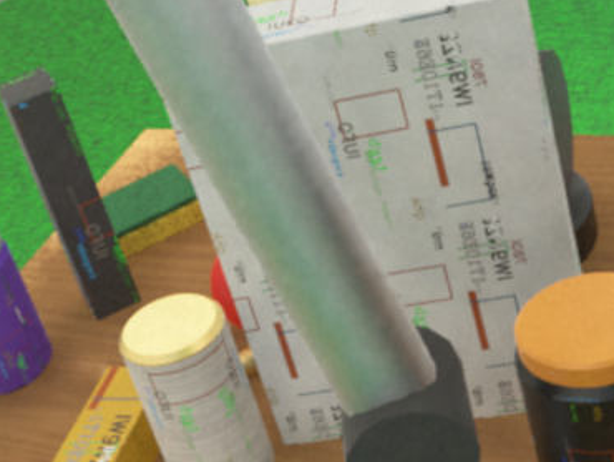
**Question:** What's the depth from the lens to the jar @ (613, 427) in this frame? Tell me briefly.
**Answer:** About 775 mm from the camera.

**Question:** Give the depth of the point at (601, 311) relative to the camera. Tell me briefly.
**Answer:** Around 791 mm.

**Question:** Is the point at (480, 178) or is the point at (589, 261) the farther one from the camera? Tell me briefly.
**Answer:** That's the point at (589, 261).

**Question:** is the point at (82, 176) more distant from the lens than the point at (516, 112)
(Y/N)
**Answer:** Y.

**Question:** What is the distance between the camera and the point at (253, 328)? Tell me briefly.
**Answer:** The point at (253, 328) sits about 956 mm away.

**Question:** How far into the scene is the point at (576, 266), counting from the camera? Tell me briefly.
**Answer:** 926 mm.

